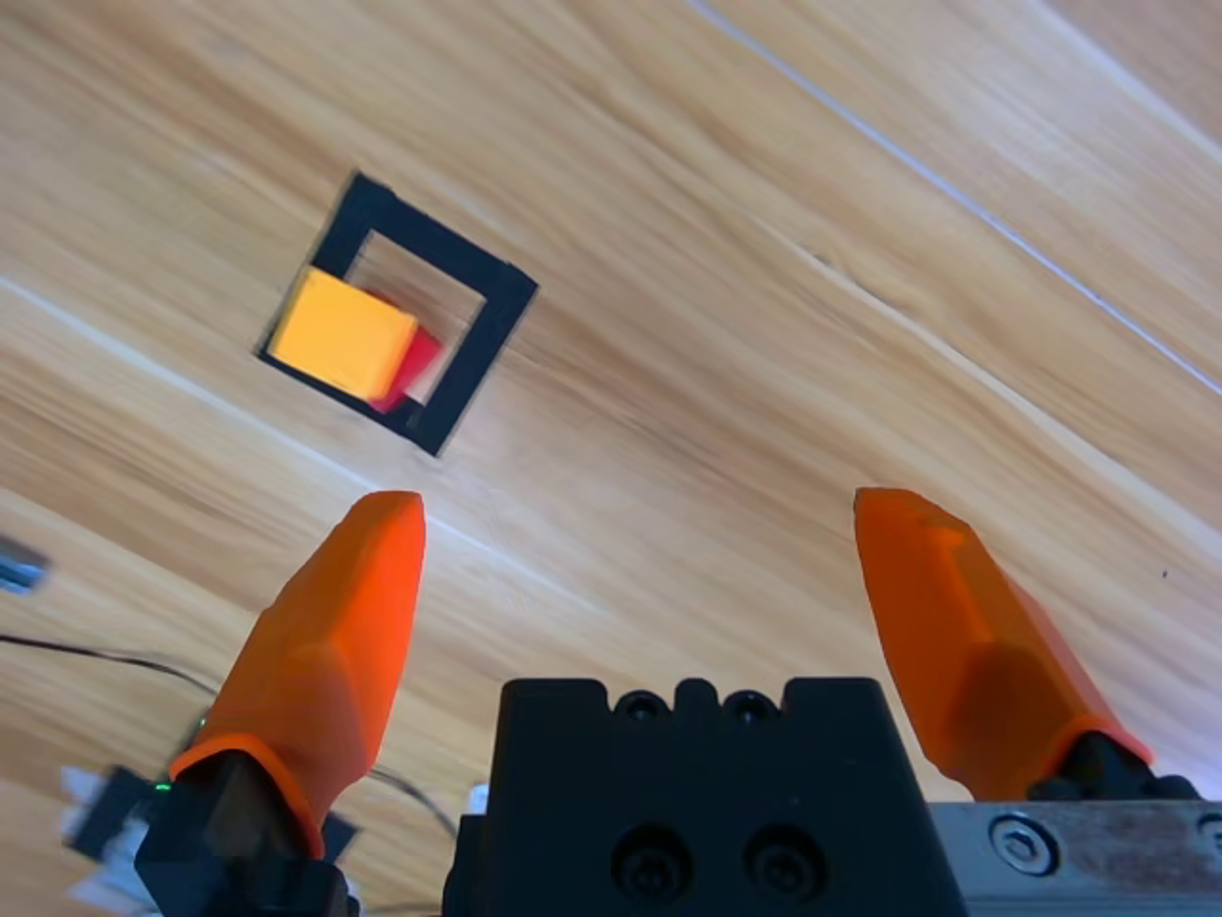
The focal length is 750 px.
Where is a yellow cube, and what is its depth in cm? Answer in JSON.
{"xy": [340, 335], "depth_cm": 29.2}
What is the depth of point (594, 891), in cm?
6.1
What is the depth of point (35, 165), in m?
0.341
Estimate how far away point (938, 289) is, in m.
0.397
